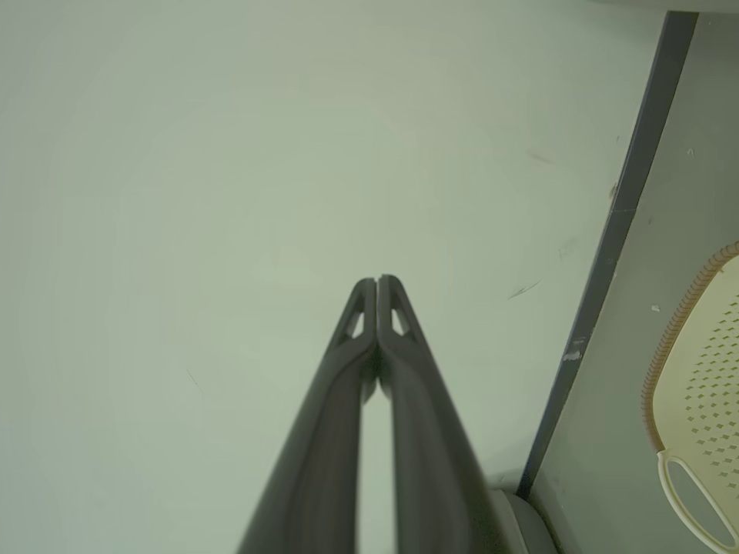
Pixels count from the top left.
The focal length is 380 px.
- What's the camera depth reading for point (687,34)? Answer in a sentence.
- Point (687,34) sits about 17.6 inches away.
- In this photo, does point (133,432) lie less than 20 inches from the point the shot was taken from? Answer yes or no.
- no
- Tell which is farther away: point (11,357) or point (149,216). Answer in a sentence.
- Point (11,357) is more distant.
